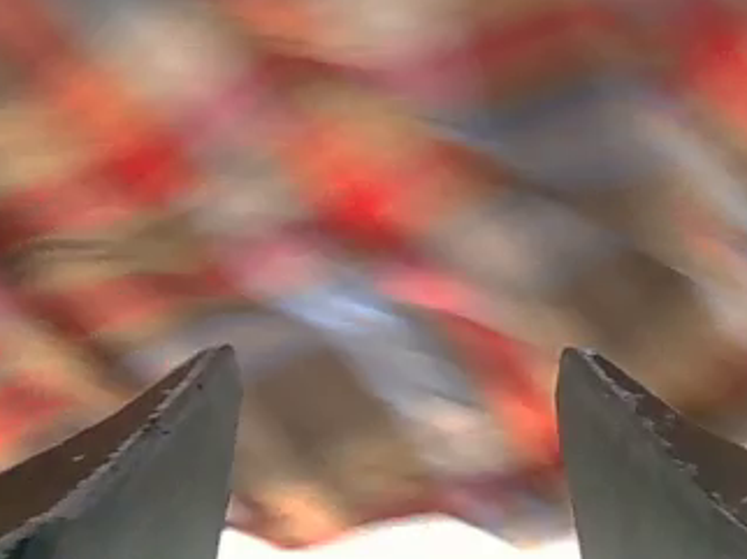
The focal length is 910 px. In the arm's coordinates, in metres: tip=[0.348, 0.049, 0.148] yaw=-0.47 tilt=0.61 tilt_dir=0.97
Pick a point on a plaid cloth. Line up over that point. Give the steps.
Plaid cloth: at (400, 49)
Spot straight below the gripper: (361, 194)
Gap right in the image ≈ 0.010 m
Gap up in the image ≈ 0.043 m
Image right, in the arm's axes = (cos(yaw), sin(yaw)) = (cos(-0.47), sin(-0.47)) = (0.892, -0.453)
Image up, in the arm's axes = (-sin(yaw), cos(yaw)) = (0.453, 0.892)
Move = gap right × image right + gap up × image up = 0.010 × (0.892, -0.453) + 0.043 × (0.453, 0.892) = (0.028, 0.034) m
Goal = tip + move = (0.348, 0.049) + (0.028, 0.034) = (0.376, 0.083) m
Distance to move = √(0.028² + 0.034²) = 0.044 m
Lined up to begin with (within 0.02 m)? 0.044 ≥ 0.02, so no
